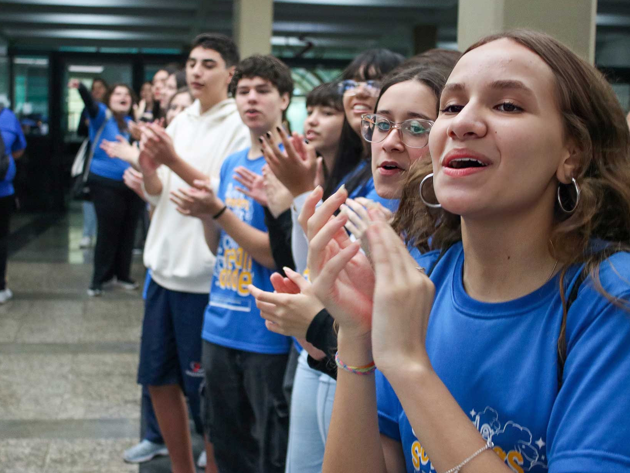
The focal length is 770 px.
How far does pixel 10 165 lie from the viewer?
6.55 metres

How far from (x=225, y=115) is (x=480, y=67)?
8.14 feet

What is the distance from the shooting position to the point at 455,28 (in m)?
18.0

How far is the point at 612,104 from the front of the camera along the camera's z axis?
1.16m

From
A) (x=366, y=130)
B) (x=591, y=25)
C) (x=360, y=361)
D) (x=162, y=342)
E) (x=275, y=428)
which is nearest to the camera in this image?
(x=360, y=361)

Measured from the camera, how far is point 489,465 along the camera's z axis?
3.35 ft

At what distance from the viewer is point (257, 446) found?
9.60ft

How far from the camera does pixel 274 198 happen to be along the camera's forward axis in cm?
250

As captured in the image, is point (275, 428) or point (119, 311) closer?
point (275, 428)

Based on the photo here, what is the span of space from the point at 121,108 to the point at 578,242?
636cm

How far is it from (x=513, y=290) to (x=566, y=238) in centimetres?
11

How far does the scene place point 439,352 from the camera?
1.22 m

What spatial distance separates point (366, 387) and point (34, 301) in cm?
648

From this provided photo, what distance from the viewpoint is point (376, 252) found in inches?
43.9

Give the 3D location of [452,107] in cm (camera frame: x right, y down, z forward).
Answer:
(21, -20, 121)

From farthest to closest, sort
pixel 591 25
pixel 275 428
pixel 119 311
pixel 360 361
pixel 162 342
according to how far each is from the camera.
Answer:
pixel 119 311
pixel 162 342
pixel 275 428
pixel 591 25
pixel 360 361

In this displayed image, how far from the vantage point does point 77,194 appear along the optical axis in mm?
8068

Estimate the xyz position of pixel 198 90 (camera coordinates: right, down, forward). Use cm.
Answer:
(-54, -68, 359)

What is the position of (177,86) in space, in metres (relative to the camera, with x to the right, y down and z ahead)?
(-0.95, -1.04, 5.32)

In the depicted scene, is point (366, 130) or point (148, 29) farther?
point (148, 29)

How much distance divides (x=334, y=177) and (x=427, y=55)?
24.4 inches

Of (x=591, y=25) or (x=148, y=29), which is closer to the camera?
(x=591, y=25)

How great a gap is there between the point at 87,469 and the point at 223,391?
48.4 inches
